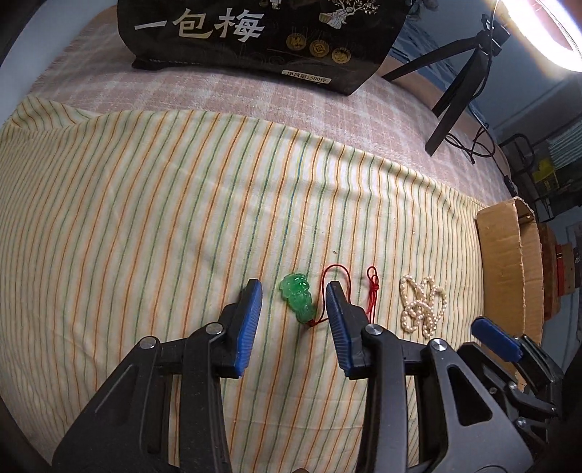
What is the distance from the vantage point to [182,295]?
0.108 m

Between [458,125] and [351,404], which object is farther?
[458,125]

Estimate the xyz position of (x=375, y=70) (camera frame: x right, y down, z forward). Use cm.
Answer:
(7.7, -14.8, 15.9)

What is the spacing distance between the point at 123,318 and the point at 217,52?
207 millimetres

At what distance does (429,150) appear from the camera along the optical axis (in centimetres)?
22.2

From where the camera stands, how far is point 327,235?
0.470ft

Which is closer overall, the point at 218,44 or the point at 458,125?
the point at 218,44

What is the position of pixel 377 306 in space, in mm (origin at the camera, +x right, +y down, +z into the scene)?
(59, 53, 141)

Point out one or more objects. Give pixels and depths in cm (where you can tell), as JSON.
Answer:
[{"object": "green jade pendant", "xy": [297, 298], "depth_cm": 12.8}, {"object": "red cord", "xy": [371, 287]}, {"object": "ring light", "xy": [538, 32]}, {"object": "box", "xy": [505, 262]}, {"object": "black snack bag", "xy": [254, 36]}, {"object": "cream pearl necklace", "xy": [422, 305]}]

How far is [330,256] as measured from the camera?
5.52 inches

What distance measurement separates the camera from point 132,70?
13.1cm

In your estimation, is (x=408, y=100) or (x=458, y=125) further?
(x=458, y=125)

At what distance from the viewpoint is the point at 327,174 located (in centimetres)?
15.5

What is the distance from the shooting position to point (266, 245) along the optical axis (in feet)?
0.425

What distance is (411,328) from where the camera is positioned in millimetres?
144

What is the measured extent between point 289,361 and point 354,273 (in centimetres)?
7.0

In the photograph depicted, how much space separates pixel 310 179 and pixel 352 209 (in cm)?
3.6

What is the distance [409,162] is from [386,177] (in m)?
0.050
